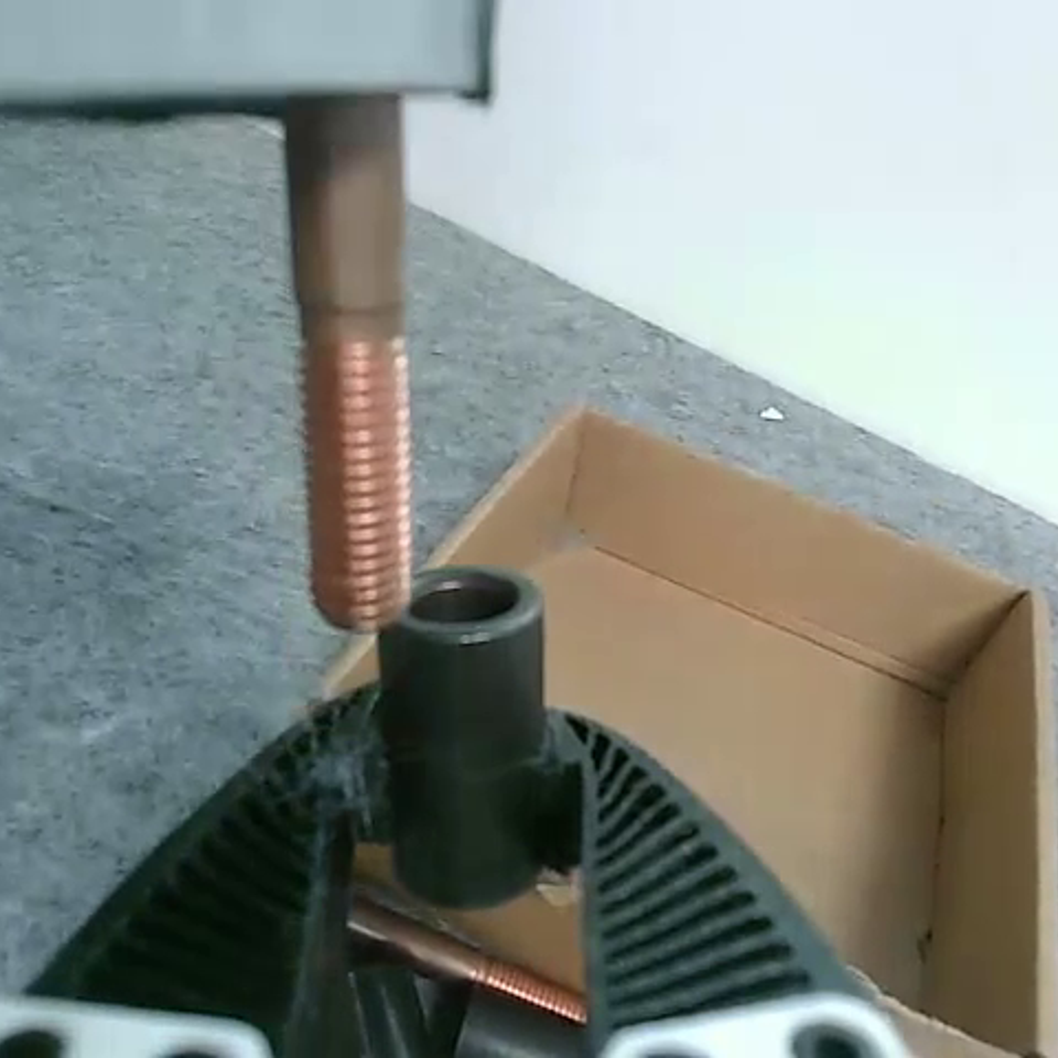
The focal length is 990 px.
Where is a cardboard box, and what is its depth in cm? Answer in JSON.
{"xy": [838, 682], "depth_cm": 31.7}
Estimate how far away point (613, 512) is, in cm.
33.3
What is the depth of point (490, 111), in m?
0.51
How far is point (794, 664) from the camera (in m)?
0.32
